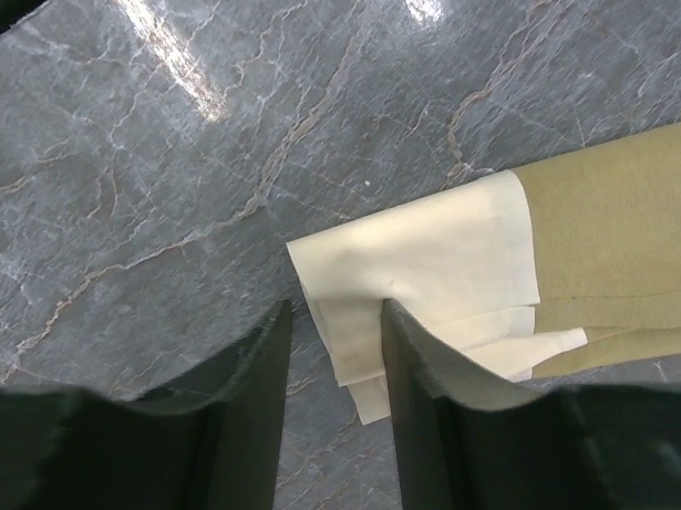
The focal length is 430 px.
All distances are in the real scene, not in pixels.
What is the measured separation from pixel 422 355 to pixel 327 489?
12.9 centimetres

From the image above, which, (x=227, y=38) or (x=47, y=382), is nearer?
(x=227, y=38)

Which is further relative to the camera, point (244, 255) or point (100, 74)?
point (244, 255)

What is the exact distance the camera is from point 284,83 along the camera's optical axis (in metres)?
0.124

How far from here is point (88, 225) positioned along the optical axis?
13.4cm

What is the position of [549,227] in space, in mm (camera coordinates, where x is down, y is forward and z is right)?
(-9, 144, 70)

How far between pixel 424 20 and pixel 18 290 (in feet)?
0.497

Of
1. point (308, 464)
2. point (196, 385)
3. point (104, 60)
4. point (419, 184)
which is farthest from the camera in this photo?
point (308, 464)

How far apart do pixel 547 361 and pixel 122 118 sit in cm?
16.6

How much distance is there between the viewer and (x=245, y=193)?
0.443 feet

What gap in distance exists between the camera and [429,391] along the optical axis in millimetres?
76

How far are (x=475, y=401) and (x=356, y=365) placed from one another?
3.95 inches

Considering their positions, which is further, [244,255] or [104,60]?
[244,255]

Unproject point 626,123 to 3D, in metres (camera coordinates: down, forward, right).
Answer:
(-0.043, 0.140, 0.093)

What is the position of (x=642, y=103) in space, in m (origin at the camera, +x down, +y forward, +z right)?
(-0.049, 0.137, 0.097)

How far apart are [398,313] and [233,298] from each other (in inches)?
2.27

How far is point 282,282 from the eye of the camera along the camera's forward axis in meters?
0.149

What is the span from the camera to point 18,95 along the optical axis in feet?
0.386

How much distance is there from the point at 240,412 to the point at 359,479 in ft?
0.457

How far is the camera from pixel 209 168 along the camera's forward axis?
0.430 ft

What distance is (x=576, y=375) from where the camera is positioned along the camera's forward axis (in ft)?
0.588

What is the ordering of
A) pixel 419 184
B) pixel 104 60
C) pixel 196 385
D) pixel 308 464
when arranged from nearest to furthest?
pixel 196 385, pixel 104 60, pixel 419 184, pixel 308 464

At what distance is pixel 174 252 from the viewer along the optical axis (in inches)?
5.53
